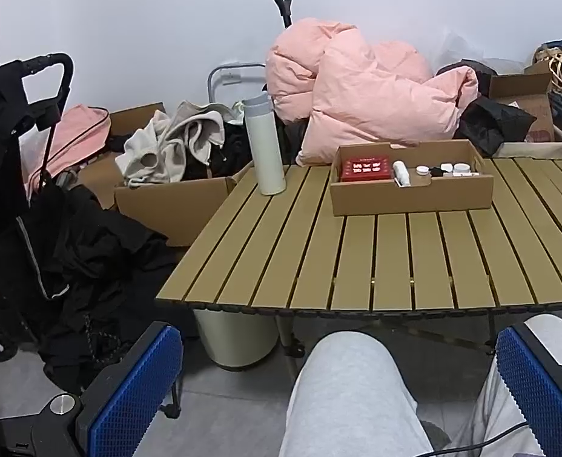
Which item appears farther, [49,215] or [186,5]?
[186,5]

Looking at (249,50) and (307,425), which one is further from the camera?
(249,50)

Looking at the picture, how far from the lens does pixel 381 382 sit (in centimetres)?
37.4

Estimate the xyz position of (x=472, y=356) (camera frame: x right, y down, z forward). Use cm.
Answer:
(51.6, 36.3, 89.1)

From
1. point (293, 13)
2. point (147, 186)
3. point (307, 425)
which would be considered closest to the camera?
point (307, 425)

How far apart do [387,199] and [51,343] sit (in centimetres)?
86.4

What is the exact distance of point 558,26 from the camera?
0.965 meters

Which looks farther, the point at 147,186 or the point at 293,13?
the point at 293,13

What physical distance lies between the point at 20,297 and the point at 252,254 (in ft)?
2.152

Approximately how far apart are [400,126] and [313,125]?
21.0 centimetres

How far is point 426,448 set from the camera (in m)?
0.312

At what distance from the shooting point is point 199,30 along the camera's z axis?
1319 mm

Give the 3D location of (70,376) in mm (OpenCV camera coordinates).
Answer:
(-539, 363, 774)

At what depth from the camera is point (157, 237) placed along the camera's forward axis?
98.8 centimetres

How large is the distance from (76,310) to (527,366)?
3.164ft

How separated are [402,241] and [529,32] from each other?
111.4 centimetres

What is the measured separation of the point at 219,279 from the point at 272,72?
0.687 metres

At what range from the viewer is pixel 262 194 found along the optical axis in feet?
2.773

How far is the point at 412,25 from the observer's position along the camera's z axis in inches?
44.91

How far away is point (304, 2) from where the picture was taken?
1189 millimetres

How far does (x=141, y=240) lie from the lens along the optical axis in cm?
93.1

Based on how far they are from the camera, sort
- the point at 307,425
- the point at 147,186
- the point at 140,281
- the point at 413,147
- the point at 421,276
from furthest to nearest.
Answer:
the point at 147,186, the point at 140,281, the point at 413,147, the point at 421,276, the point at 307,425

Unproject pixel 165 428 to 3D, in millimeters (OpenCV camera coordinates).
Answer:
(-329, 531, 869)
